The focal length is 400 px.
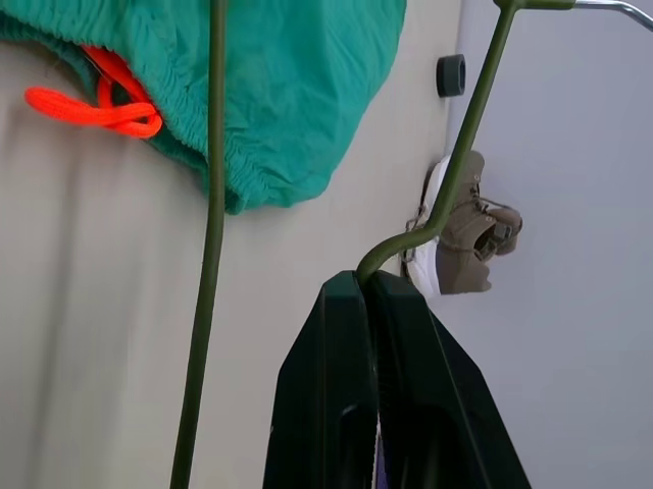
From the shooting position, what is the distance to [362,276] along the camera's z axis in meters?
0.090

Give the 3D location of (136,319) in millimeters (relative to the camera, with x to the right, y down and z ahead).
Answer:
(-82, 33, 178)

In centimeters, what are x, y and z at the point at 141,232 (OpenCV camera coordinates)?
(-7.9, -0.5, 17.7)

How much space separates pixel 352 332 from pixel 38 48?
0.465 feet

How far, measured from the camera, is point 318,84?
24.7 centimetres

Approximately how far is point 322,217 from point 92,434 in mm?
214

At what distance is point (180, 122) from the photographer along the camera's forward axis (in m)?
0.164

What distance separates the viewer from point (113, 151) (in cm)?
16.1

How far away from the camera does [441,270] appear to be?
542 mm

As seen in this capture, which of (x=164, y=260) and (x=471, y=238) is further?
(x=471, y=238)

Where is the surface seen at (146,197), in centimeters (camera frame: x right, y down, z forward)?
(-7.7, -2.1, 17.7)

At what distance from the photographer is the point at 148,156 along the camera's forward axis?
176 millimetres

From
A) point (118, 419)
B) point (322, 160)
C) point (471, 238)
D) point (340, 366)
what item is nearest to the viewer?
point (340, 366)

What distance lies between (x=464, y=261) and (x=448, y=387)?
19.51 inches

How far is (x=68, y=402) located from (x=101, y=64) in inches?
4.98

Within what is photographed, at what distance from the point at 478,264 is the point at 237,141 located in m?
0.412

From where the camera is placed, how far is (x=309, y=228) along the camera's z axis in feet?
1.010

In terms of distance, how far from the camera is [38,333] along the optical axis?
144 millimetres

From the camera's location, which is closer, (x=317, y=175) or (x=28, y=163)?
(x=28, y=163)

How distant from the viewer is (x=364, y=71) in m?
0.290

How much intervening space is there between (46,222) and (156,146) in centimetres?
5.4

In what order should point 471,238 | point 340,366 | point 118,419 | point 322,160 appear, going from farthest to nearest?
point 471,238 → point 322,160 → point 118,419 → point 340,366

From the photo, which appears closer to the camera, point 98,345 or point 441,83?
point 98,345
